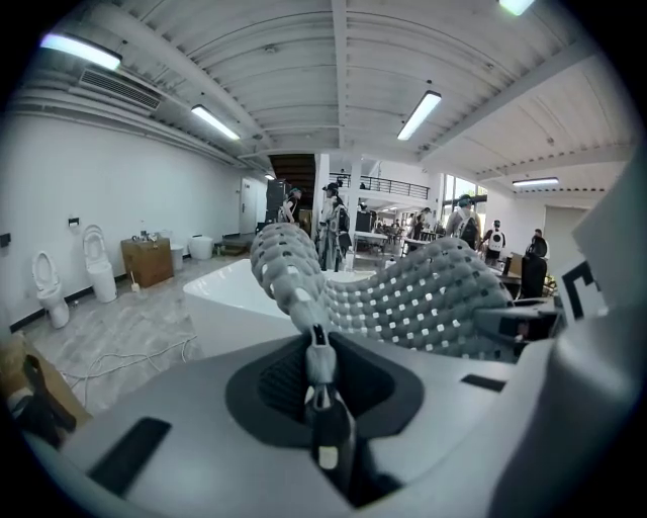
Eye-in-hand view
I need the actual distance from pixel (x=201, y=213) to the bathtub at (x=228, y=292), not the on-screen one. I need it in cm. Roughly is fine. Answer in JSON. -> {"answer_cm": 367}
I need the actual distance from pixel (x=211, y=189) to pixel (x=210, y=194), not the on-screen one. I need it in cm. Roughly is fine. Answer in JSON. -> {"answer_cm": 14}
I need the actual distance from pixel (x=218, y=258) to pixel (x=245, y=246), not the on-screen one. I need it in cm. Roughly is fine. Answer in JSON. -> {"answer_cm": 78}
